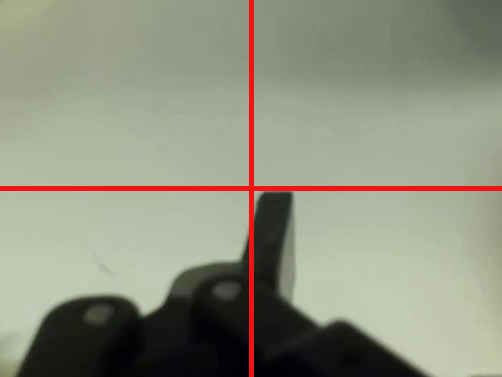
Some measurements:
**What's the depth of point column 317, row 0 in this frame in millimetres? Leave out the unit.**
224

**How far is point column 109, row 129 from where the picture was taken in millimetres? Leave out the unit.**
240

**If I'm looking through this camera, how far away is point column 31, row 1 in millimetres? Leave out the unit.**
235

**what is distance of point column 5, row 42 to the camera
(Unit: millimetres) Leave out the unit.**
238

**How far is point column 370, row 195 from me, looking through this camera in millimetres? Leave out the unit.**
234

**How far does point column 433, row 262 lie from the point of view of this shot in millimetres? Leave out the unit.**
236

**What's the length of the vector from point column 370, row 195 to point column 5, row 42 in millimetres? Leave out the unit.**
125

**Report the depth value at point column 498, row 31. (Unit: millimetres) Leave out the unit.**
219

